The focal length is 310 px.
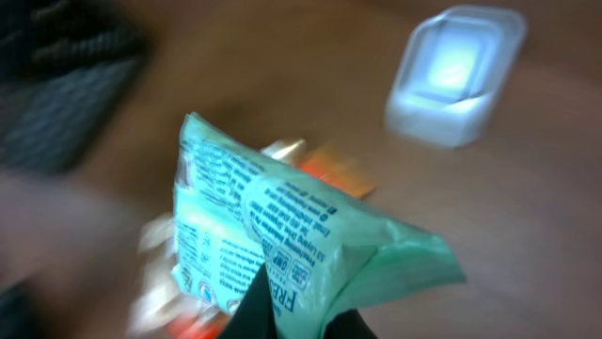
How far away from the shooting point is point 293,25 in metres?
0.53

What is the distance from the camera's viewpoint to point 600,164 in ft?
1.02

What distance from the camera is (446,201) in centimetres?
35.4

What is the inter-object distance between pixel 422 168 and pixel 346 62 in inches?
7.94

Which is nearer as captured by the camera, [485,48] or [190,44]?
[485,48]

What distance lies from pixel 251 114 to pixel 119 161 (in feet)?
0.96

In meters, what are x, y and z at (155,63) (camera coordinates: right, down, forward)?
(-0.304, -0.222, 0.646)

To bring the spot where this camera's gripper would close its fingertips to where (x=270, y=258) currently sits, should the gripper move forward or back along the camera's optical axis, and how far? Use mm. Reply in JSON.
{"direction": "back", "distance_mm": 18}

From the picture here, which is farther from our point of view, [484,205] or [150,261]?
[150,261]

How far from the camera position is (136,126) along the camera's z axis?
1.976 feet

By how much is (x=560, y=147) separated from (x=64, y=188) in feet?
2.71

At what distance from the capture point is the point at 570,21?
0.37 meters

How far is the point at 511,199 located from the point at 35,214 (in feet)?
2.77

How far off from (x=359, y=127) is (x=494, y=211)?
0.623 ft

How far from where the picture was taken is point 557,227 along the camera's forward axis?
1.012 feet

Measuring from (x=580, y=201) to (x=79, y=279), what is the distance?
72.3 cm

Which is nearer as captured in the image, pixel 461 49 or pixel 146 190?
pixel 461 49

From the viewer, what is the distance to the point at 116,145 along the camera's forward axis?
1.988 ft

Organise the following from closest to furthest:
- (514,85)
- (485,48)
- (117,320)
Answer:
(485,48)
(514,85)
(117,320)

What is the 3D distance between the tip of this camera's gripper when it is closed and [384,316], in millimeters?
294

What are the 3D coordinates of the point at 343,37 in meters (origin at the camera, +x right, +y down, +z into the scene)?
(0.073, -0.209, 0.485)

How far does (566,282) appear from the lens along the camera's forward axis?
0.959ft

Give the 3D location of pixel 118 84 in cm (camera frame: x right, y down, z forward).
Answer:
(-34.7, -16.1, 58.3)

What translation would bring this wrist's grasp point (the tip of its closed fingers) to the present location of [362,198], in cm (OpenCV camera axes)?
(8.3, 0.4, 29.7)

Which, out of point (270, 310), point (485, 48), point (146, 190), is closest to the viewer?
point (270, 310)

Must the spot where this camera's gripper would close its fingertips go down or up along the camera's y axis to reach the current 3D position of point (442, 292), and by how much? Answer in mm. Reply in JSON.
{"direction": "down", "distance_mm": 99}

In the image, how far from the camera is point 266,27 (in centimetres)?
55.5
